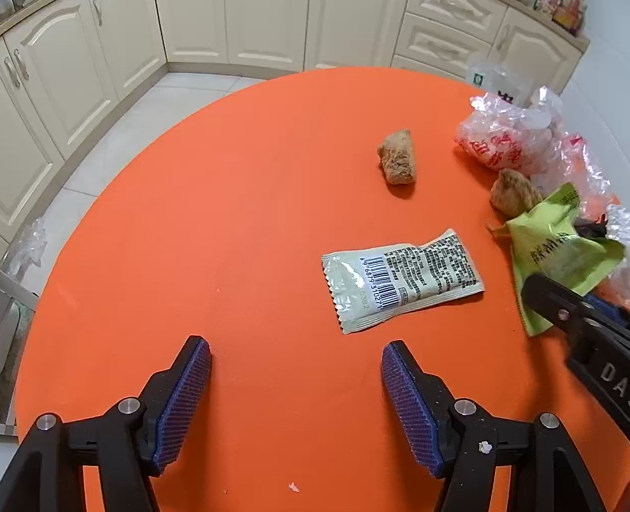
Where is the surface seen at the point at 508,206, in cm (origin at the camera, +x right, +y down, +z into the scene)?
(12.0, -3.0, 16.6)

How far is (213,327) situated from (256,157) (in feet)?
0.352

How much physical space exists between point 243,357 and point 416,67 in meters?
1.476

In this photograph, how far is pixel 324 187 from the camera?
0.578 ft

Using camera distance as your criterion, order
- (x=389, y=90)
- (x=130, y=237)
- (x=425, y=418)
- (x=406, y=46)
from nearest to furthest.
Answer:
(x=425, y=418)
(x=130, y=237)
(x=389, y=90)
(x=406, y=46)

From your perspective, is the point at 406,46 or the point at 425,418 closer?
the point at 425,418

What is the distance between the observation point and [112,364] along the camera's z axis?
0.116 metres

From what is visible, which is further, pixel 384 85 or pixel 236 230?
pixel 384 85

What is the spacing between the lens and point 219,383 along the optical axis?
0.120 meters

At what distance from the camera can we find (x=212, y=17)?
1.122 meters

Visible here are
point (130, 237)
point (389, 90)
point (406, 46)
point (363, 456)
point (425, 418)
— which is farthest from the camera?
point (406, 46)

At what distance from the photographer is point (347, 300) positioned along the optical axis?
14.1cm

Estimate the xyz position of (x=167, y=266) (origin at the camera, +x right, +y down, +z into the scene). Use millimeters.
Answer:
(-73, 5, 144)

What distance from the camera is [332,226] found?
6.42 inches

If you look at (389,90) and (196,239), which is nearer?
(196,239)

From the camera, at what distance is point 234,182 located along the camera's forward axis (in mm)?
173

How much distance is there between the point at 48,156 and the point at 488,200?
49.91 inches

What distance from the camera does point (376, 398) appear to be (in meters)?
0.123

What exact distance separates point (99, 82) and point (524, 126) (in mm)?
1422

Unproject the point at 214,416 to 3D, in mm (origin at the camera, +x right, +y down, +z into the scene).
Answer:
(-40, 66, 113)

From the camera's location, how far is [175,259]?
0.478 ft

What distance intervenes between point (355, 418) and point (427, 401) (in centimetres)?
4.5

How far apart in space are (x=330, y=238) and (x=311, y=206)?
0.023m
